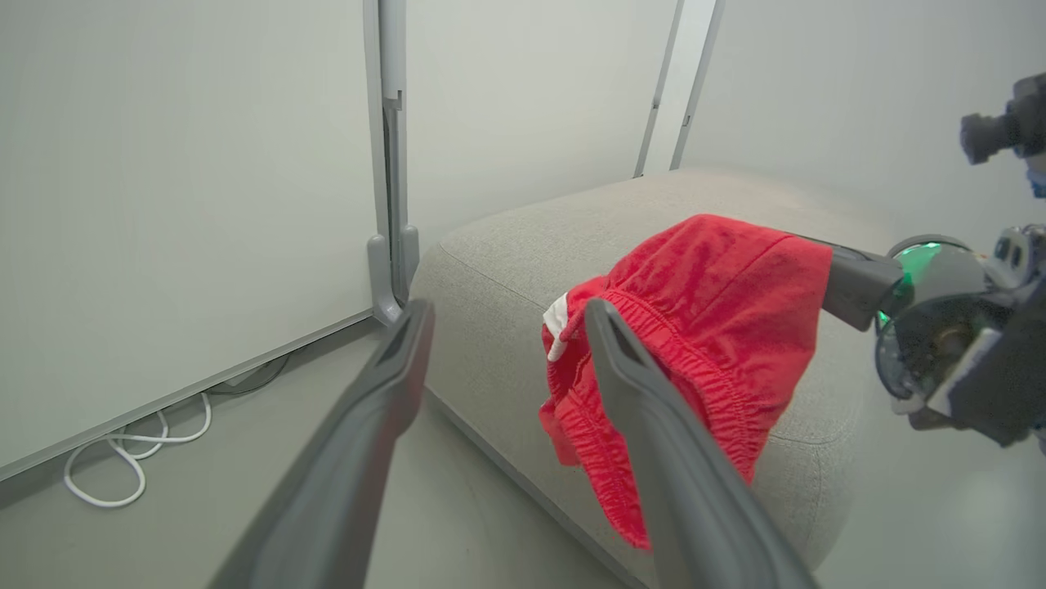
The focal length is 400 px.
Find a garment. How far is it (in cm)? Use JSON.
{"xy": [713, 291], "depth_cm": 17.2}
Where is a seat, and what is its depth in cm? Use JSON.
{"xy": [495, 272], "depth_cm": 48.8}
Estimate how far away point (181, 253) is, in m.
0.54
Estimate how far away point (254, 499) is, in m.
0.55
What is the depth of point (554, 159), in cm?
112.0
